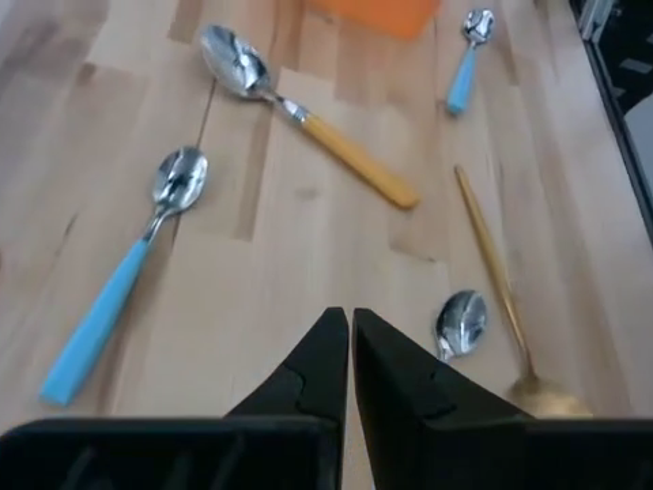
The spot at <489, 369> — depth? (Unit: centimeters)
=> 26.8
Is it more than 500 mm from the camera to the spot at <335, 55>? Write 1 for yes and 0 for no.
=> 0
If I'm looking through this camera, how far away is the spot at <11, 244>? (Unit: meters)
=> 0.222
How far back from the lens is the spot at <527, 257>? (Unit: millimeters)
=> 319
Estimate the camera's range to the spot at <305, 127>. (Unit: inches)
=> 12.3
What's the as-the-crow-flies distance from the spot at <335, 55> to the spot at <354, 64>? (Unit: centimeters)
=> 1.7
